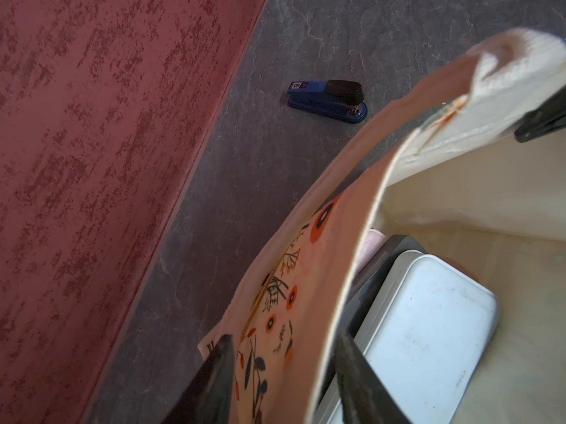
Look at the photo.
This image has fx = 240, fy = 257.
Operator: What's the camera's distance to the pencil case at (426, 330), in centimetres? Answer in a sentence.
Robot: From the lens, the pencil case at (426, 330) is about 19.0 cm away.
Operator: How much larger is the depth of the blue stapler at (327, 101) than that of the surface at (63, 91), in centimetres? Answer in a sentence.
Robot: The blue stapler at (327, 101) is farther from the camera than the surface at (63, 91) by 12.1 cm.
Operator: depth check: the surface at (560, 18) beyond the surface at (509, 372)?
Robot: yes
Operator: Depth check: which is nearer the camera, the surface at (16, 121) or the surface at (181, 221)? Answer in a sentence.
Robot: Checking the surface at (16, 121) against the surface at (181, 221), the one with less depth is the surface at (16, 121).
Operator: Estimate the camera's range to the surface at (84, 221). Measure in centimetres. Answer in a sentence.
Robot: The range from the camera to the surface at (84, 221) is 36.9 cm.
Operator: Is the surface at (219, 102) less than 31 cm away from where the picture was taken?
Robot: no
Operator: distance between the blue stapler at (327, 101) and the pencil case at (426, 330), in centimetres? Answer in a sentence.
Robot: From the blue stapler at (327, 101) to the pencil case at (426, 330) it is 36.7 cm.
